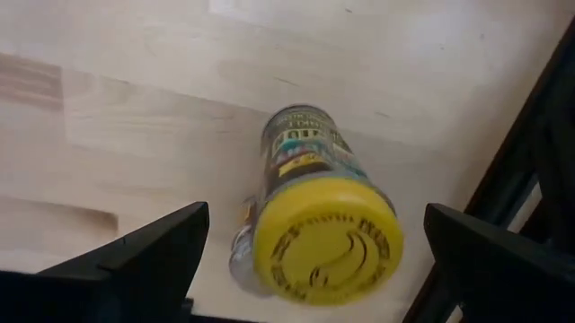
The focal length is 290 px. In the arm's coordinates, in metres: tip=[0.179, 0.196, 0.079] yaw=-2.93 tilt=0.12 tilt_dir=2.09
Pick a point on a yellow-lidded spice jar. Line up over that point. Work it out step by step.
Yellow-lidded spice jar: at (305, 153)
Where the gripper would land: (316, 211)
Error right in the picture ≈ -0.004 m
Error up in the picture ≈ 0.019 m
Picture right, in the arm's axes = (cos(yaw), sin(yaw)) = (cos(-2.93), sin(-2.93)) = (-0.978, -0.210)
Picture up, in the arm's axes = (-sin(yaw), cos(yaw)) = (0.210, -0.978)
Move = error right * picture right + error up * picture up = -0.004 * (-0.978, -0.210) + 0.019 * (0.210, -0.978) = (0.008, -0.018) m
Target = tip + move = (0.179, 0.196) + (0.008, -0.018) = (0.187, 0.178) m
Distance to move = sqrt(0.008^2 + (-0.018)^2) = 0.01970 m
Already lined up (within 0.02 m)? 0.01970 < 0.02, so yes
